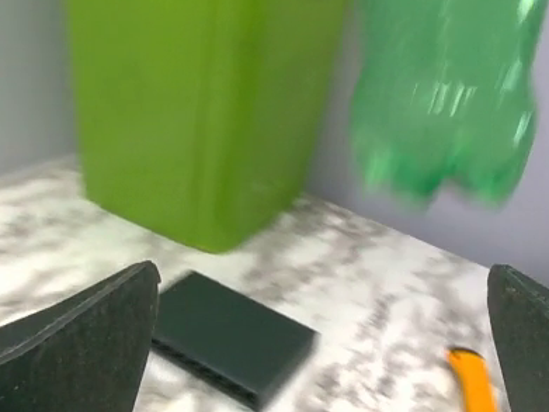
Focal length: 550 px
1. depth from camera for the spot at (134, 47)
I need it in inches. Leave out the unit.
23.7
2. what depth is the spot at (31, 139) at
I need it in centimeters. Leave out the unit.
79.6
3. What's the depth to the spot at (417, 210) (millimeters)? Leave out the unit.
805
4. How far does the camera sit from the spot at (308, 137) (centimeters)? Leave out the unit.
75.9
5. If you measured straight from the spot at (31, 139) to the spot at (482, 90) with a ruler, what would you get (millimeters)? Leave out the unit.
752
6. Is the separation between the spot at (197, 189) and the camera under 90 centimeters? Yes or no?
yes
